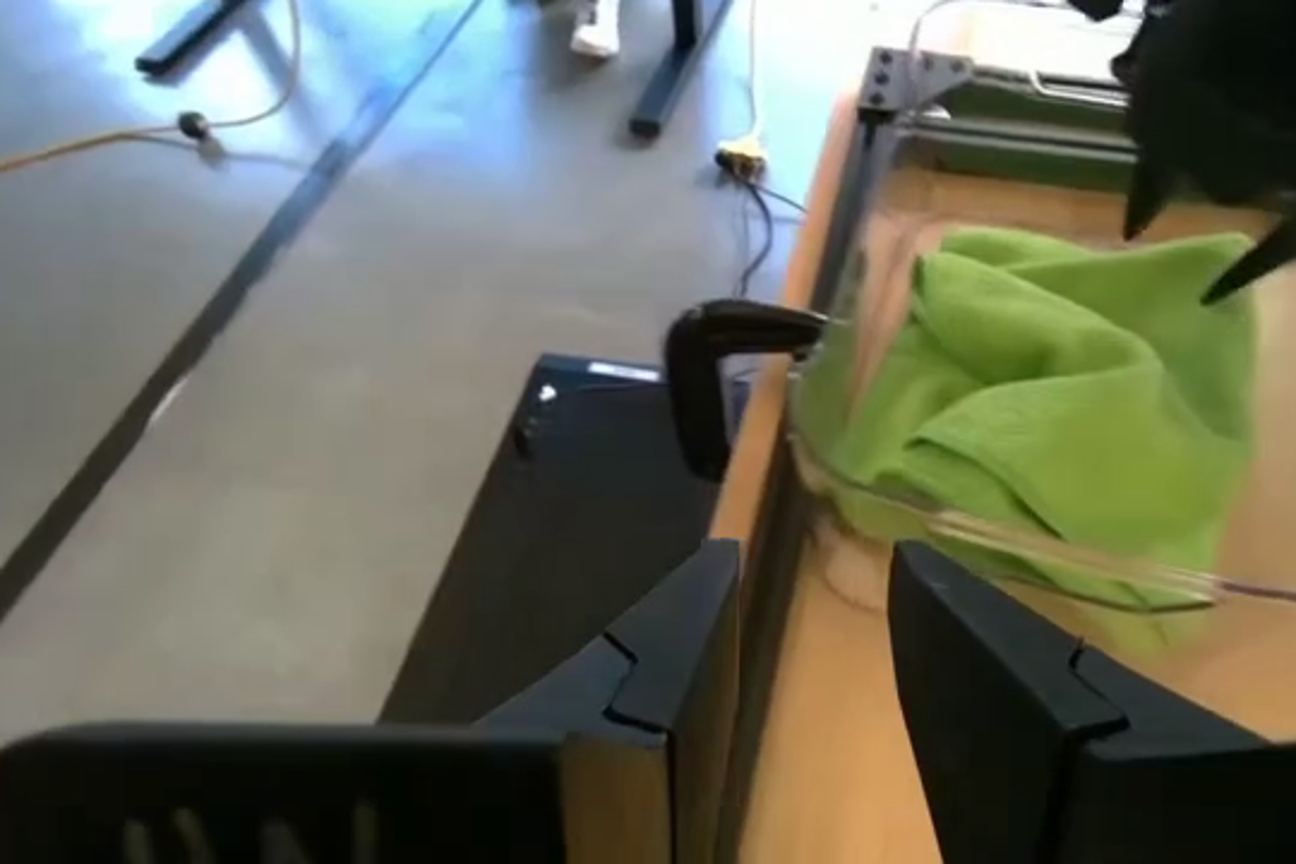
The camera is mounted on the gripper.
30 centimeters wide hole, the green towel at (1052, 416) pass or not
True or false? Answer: True.
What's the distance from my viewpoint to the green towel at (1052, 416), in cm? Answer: 27.7 centimeters.
